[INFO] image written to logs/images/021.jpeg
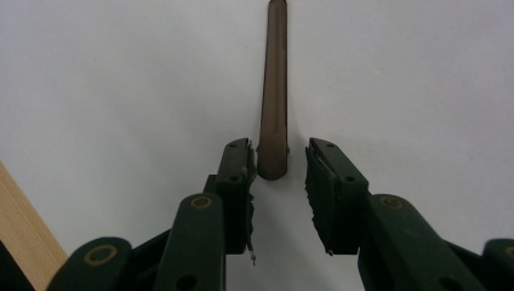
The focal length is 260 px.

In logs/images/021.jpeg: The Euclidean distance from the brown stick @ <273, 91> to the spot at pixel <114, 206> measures ten centimetres.
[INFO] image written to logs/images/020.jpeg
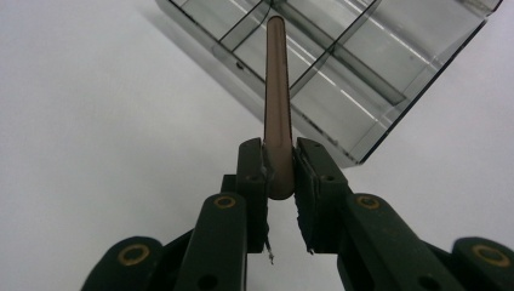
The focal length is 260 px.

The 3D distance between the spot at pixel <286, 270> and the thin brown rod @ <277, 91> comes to thirteen centimetres.
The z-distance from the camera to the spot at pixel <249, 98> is twenty centimetres.
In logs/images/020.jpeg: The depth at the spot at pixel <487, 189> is eighteen centimetres.
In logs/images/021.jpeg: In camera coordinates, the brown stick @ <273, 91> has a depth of twelve centimetres.
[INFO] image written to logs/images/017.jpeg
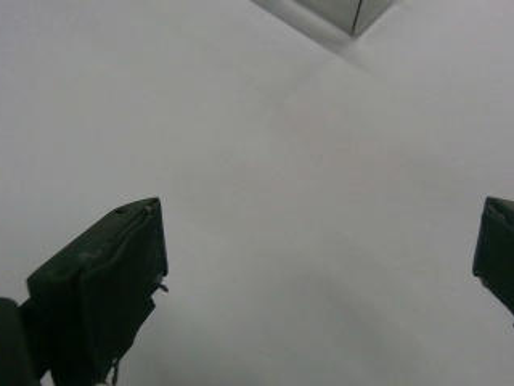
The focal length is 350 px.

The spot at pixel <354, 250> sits seventeen centimetres from the camera.
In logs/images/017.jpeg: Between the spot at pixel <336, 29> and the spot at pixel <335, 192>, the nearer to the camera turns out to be the spot at pixel <335, 192>.
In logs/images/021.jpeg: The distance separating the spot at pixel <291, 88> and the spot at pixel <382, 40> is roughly four centimetres.
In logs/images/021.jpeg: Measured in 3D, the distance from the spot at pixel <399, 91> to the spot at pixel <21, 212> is twenty centimetres.
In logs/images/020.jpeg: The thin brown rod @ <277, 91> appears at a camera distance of ten centimetres.
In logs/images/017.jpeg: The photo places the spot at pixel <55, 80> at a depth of twenty-two centimetres.
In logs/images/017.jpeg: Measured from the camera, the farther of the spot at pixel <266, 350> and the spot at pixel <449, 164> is the spot at pixel <449, 164>.
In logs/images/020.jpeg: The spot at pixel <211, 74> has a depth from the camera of twenty centimetres.
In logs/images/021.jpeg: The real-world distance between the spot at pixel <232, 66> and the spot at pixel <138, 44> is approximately five centimetres.
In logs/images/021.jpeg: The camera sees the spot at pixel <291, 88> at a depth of twelve centimetres.
